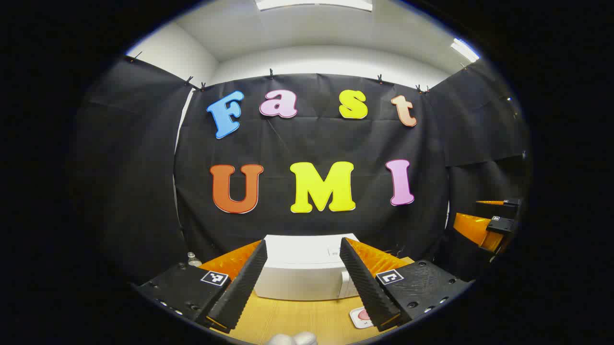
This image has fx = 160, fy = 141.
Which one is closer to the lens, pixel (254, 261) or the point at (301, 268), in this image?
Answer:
pixel (254, 261)
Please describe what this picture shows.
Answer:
A fisheye view shows a black and orange gripper in front of a white box-like object on a wooden surface, with colourful letters spelling "Fast UMI" on a black backdrop.
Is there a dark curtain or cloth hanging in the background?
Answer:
Yes, there is.
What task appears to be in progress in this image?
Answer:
The open gripper appears to be facing a white box-like object, although the exact task is not clear.
